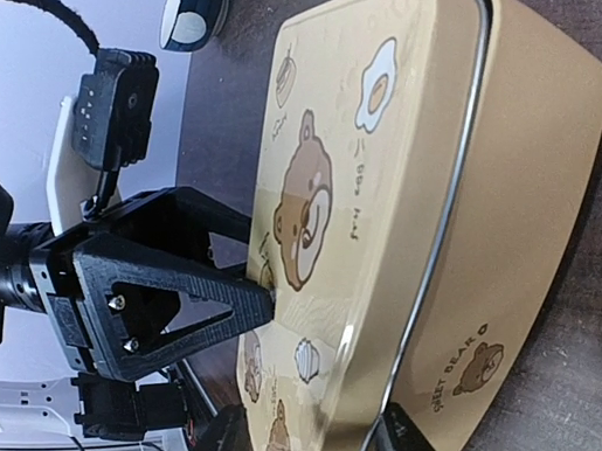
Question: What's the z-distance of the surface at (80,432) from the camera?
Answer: 0.366 m.

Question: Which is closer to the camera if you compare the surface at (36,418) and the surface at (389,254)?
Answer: The surface at (389,254).

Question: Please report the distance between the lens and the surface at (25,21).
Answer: 0.457 m.

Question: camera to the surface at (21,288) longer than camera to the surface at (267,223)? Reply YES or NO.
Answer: YES.

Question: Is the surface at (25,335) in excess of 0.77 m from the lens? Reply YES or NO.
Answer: NO.

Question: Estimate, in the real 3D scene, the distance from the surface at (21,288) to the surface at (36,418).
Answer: 0.273 m.

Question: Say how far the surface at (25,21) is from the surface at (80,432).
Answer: 0.589 m.

